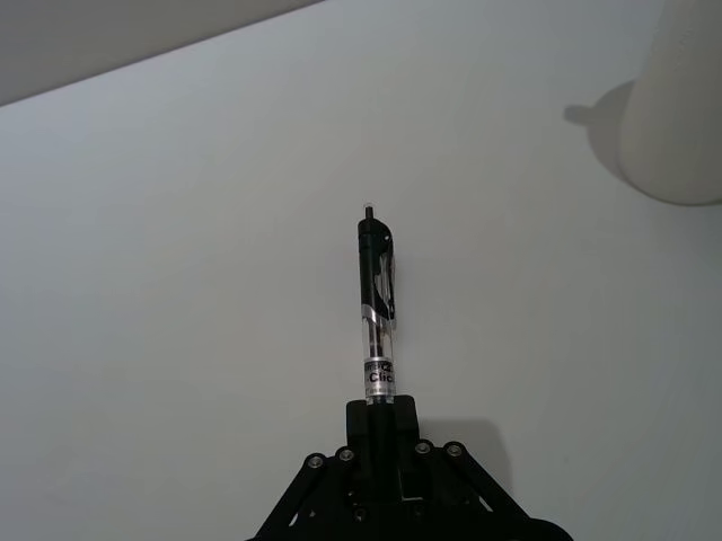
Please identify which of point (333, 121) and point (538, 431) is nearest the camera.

point (538, 431)

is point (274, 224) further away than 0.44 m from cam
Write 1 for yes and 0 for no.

0

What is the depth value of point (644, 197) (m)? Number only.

0.219

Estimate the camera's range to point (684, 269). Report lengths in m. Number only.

0.200

